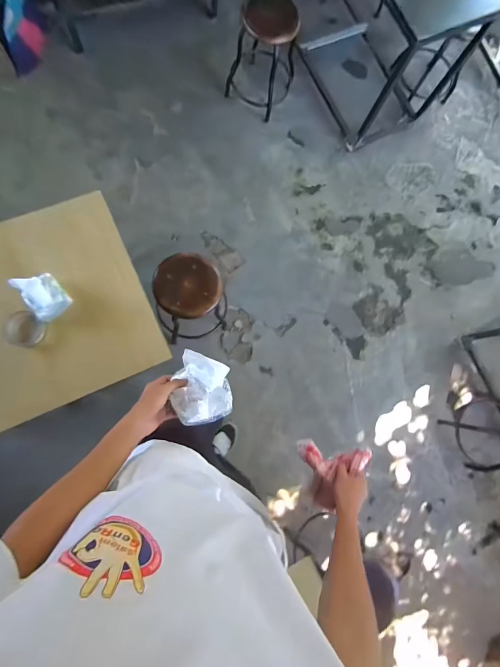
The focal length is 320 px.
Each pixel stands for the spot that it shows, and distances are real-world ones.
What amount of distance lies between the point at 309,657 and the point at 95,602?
187 millimetres

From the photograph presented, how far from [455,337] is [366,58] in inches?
61.69

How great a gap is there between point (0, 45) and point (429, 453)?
2.74 metres

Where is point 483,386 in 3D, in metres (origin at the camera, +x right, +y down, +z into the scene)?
(1.160, 0.263, 1.603)

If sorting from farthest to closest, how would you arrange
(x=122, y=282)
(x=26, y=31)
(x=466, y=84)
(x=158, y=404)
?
1. (x=466, y=84)
2. (x=26, y=31)
3. (x=122, y=282)
4. (x=158, y=404)

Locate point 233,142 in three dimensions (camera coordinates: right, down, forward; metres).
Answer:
(-0.084, -0.980, 1.650)

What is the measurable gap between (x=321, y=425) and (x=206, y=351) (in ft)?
2.11

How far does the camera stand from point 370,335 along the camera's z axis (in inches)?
62.00

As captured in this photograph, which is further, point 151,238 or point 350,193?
point 350,193

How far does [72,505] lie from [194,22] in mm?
2230

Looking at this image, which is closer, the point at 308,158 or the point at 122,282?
the point at 122,282

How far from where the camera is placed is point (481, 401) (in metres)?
1.59

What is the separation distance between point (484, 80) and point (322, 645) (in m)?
2.62

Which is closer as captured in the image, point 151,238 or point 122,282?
point 122,282

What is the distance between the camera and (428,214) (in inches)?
67.48

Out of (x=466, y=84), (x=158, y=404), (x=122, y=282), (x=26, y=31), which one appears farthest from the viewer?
(x=466, y=84)

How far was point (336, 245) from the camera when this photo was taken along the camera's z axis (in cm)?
163.9

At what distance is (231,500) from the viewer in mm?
521

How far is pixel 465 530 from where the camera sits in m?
1.48

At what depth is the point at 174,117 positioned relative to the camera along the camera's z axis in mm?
1637

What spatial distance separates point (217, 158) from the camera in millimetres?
1622

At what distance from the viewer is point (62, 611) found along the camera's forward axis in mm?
207

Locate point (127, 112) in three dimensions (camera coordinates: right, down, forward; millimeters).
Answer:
(-604, -1089, 1586)
